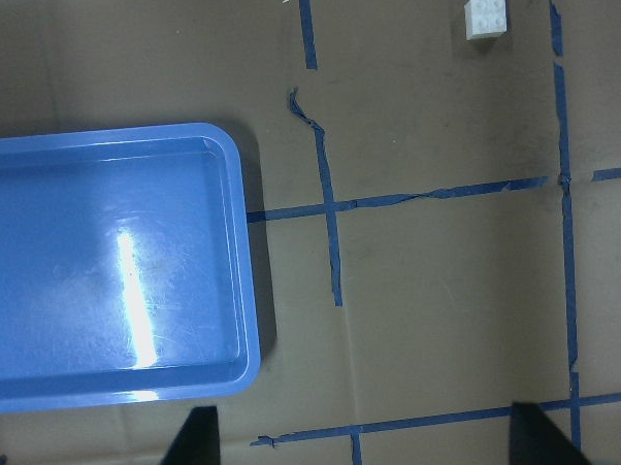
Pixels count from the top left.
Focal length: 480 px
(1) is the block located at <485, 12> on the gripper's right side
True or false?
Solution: True
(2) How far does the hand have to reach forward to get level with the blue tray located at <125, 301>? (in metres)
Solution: 0.327 metres
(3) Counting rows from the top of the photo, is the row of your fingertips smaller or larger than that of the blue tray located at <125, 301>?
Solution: Larger
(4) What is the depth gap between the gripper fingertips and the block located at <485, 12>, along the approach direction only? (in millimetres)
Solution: 306 millimetres
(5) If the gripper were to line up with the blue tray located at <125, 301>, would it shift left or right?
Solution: Left
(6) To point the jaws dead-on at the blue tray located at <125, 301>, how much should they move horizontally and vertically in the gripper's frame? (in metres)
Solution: 0.218 metres left, then 0.039 metres down
